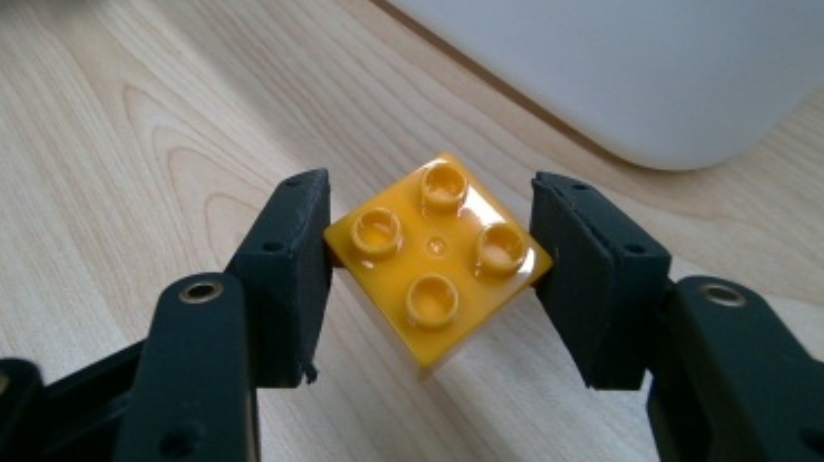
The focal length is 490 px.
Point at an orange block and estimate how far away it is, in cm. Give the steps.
Position in the image: (436, 253)
Edge pixels: (385, 192), (488, 316)
Size in the image = √((488 - 385)² + (316 - 192)²) = 161 px
Physical size ≈ 3.1 cm
Depth = focal length × physical size / size in the image = 490 × 3.1 / 161 = 9.4 cm
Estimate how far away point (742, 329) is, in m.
0.062
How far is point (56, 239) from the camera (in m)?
0.172
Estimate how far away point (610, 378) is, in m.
0.079
